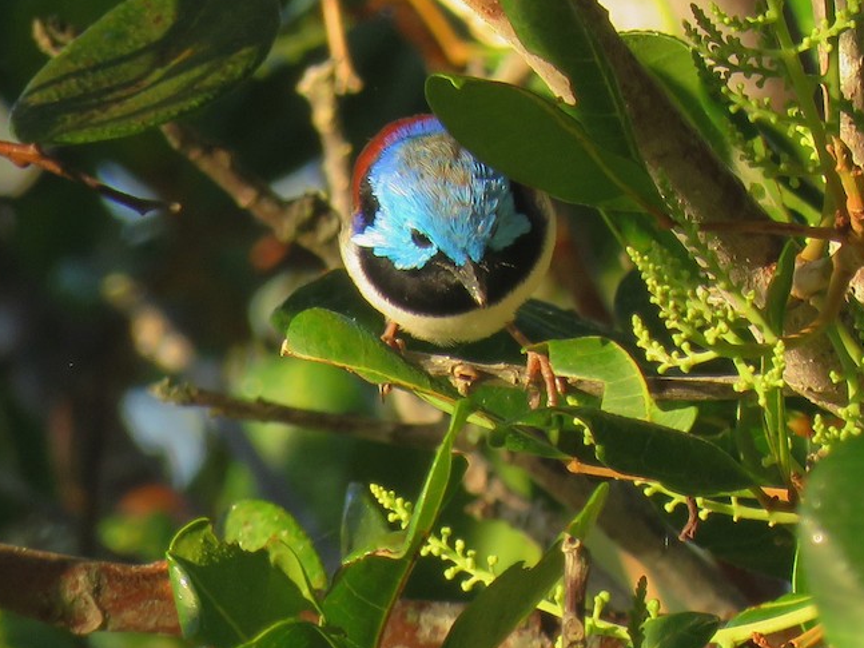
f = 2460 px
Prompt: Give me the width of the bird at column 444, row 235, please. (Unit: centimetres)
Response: About 4.0 centimetres

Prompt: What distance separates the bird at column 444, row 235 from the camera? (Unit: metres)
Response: About 0.503 metres

